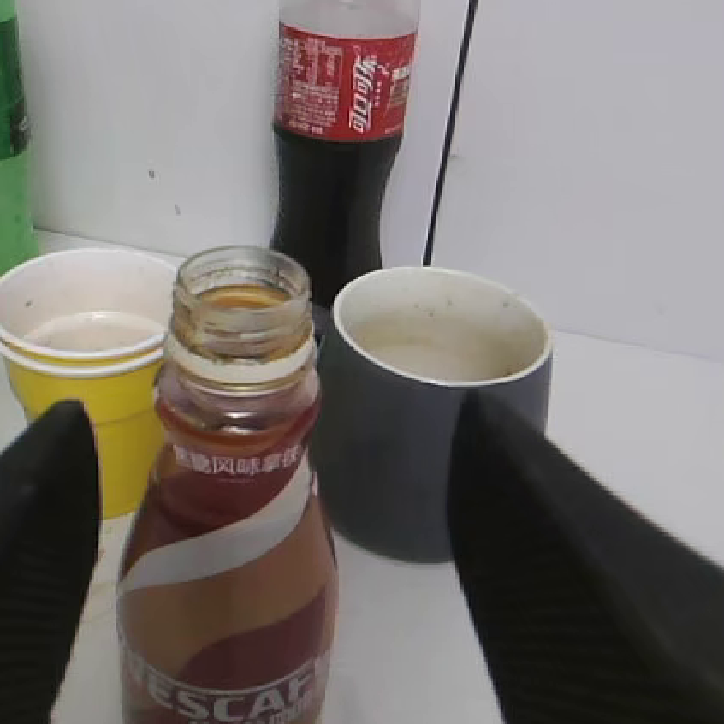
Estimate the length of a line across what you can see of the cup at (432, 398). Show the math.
Real size ≈ 10.8 cm
Opposite edges: (416, 559), (445, 270)
Size in pixels = √((445 − 416)² + (559 − 270)²) = 290 px
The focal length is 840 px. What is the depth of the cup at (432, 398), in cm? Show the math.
Distance from the camera = focal length × real size ÷ size in pixels = 840 × 10.8 ÷ 290 = 31.3 cm
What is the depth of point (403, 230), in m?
0.436
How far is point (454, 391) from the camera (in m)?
0.263
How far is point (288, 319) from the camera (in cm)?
16.8
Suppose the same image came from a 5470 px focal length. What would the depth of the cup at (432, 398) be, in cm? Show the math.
Distance from the camera = focal length × real size ÷ size in pixels = 5470 × 10.8 ÷ 290 = 203.7 cm
